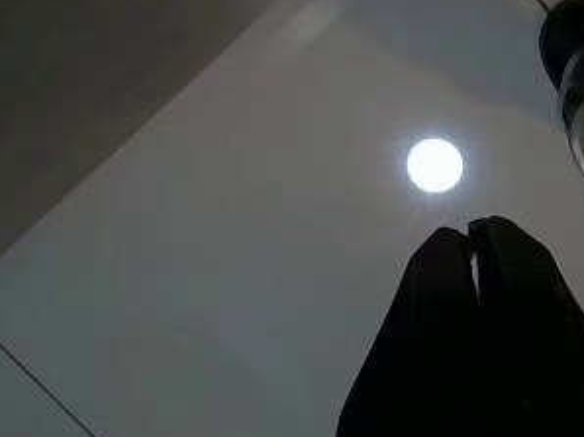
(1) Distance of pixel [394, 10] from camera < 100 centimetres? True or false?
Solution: True
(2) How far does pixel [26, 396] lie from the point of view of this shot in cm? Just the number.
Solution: 81.5
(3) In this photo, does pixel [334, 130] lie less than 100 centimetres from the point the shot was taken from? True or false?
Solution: True
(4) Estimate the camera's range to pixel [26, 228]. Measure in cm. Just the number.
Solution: 70.2
